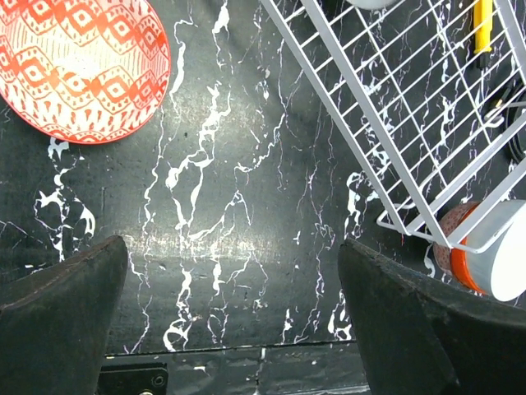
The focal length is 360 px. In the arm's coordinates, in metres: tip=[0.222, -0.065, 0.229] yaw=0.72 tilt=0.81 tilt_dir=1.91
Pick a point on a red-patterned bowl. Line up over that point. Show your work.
Red-patterned bowl: at (78, 67)
Where the gripper would land: (155, 190)
Gap right in the image ~ -0.063 m
Gap up in the image ~ 0.104 m
Image right, in the arm's axes = (cos(yaw), sin(yaw)) = (cos(0.72), sin(0.72)) = (0.752, 0.659)
Image up, in the arm's axes = (-sin(yaw), cos(yaw)) = (-0.659, 0.752)
Move = gap right * image right + gap up * image up = -0.063 * (0.752, 0.659) + 0.104 * (-0.659, 0.752) = (-0.116, 0.037) m
Goal = tip + move = (0.222, -0.065) + (-0.116, 0.037) = (0.106, -0.028) m
Length of the move = sqrt((-0.116)**2 + 0.037**2) = 0.122 m
Lined up before the move (within 0.02 m)? 0.122 >= 0.02, so no
